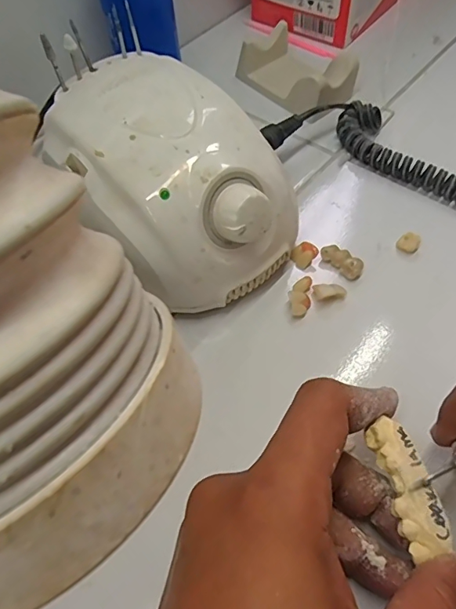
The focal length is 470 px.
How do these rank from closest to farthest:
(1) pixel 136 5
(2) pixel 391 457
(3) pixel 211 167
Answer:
(2) pixel 391 457, (3) pixel 211 167, (1) pixel 136 5

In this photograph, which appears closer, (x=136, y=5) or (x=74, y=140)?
(x=74, y=140)

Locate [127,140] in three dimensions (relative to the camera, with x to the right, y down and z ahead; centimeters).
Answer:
(-5.0, -8.1, 23.3)

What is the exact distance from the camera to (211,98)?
0.250 metres

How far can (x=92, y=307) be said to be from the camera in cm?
6.2

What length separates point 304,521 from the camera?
143 millimetres

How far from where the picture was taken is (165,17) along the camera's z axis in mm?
329

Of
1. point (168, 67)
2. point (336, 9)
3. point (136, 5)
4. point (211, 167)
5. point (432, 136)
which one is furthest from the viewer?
point (432, 136)

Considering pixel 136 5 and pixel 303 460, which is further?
pixel 136 5

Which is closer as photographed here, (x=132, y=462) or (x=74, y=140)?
(x=132, y=462)

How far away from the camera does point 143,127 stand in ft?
0.771

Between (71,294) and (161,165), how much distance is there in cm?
18.2

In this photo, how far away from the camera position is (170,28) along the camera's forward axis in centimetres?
33.4

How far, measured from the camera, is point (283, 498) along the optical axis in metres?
0.144

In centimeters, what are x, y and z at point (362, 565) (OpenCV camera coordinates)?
(5.2, 10.1, 18.3)

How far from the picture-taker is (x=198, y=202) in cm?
22.8

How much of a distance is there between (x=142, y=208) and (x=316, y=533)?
16.1cm

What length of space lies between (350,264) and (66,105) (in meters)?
0.180

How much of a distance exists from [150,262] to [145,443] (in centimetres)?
18.4

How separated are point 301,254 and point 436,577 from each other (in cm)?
17.7

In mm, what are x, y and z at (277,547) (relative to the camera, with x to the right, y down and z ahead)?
(14, 70, 136)

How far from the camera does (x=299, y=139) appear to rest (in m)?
0.350
